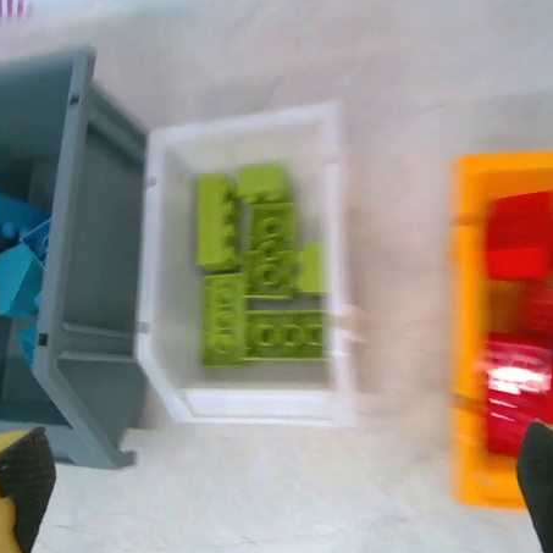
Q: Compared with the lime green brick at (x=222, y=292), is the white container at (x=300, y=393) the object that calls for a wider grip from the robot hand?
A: Yes.
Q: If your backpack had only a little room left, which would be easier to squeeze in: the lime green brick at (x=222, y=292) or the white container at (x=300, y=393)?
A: The lime green brick.
